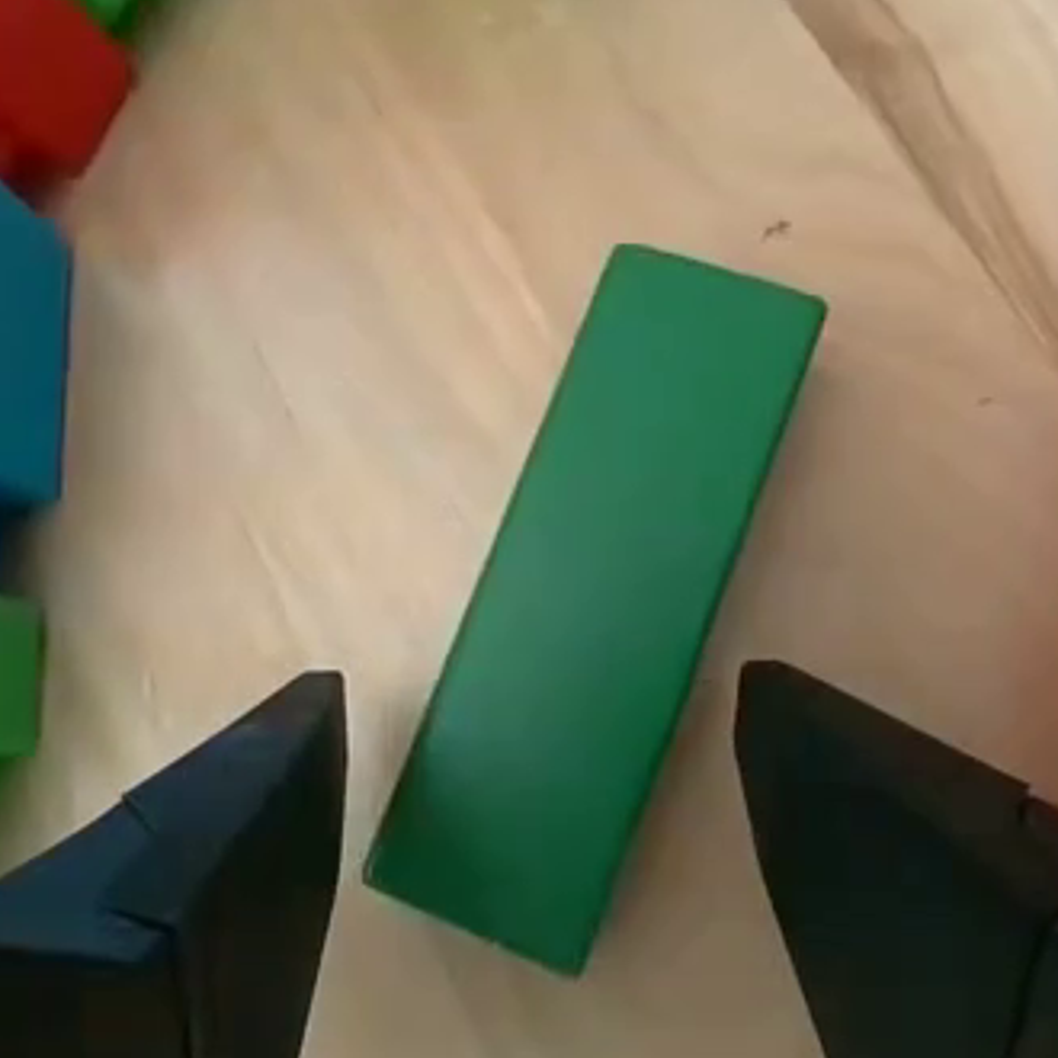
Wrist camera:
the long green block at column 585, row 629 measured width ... 0.024 m
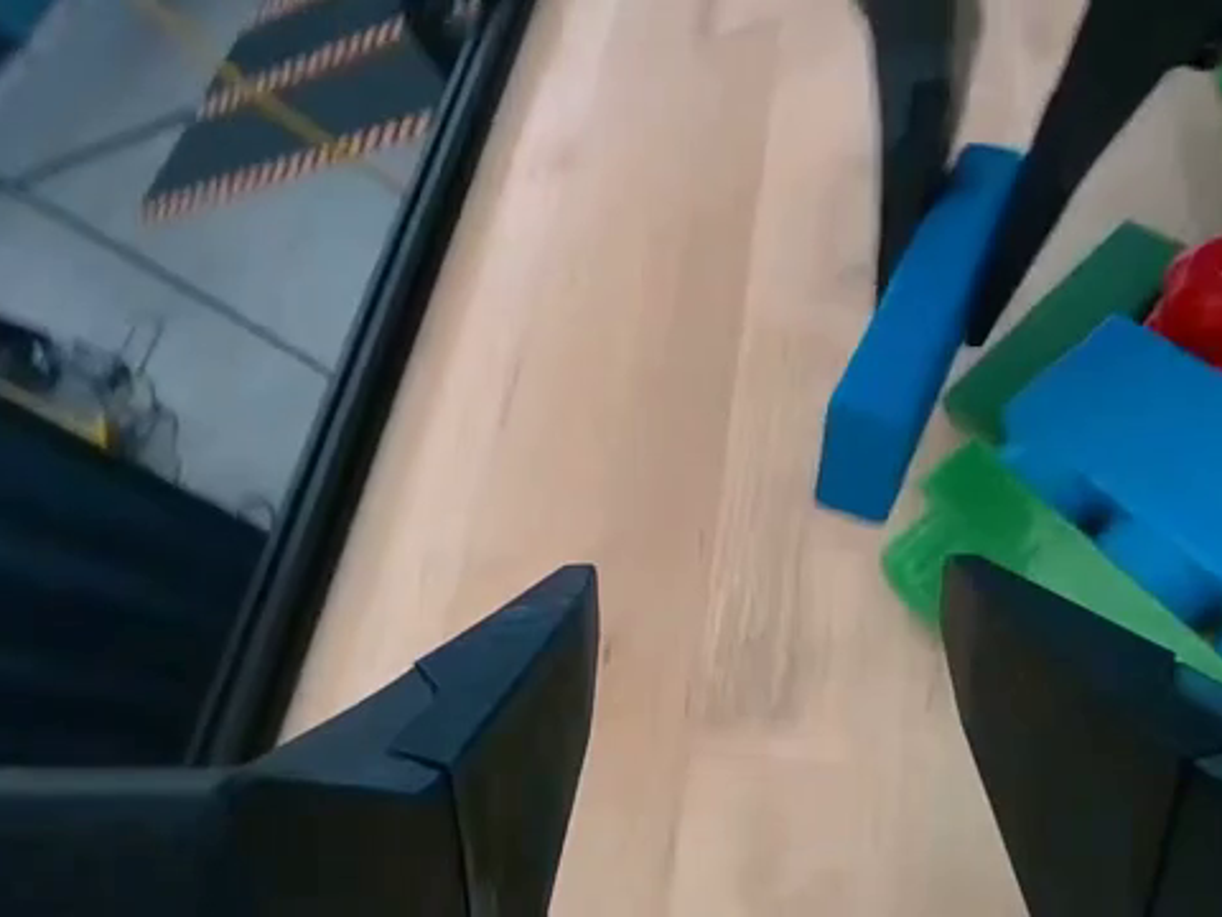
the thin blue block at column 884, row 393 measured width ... 0.016 m
